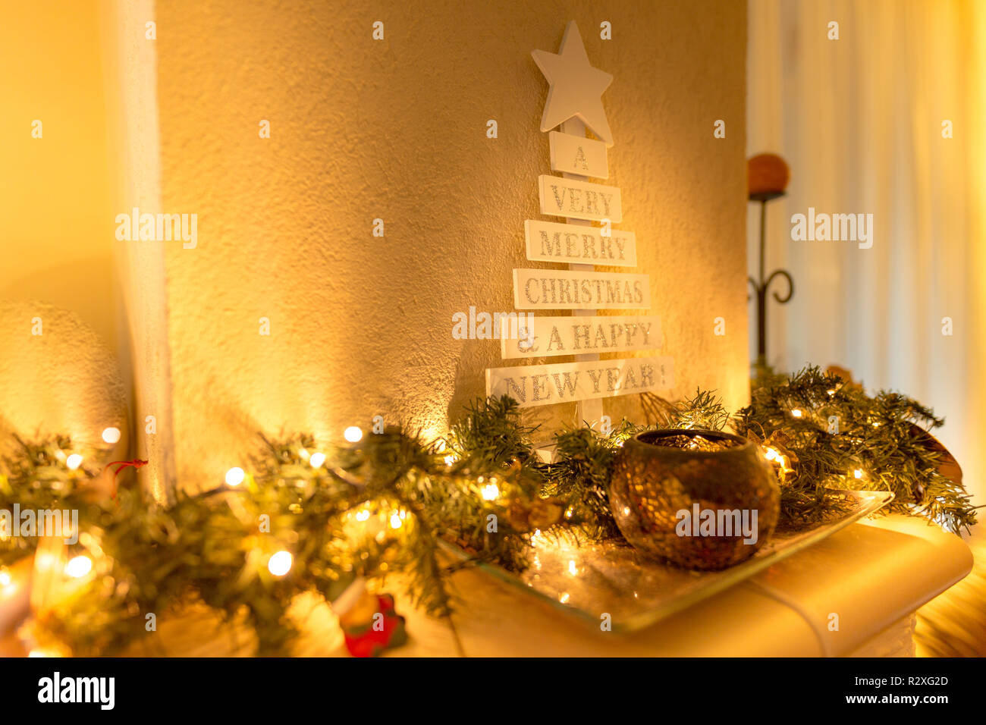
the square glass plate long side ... 0.257 metres
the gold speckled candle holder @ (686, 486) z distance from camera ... 0.345 metres
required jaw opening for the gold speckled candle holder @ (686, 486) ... 0.098 metres
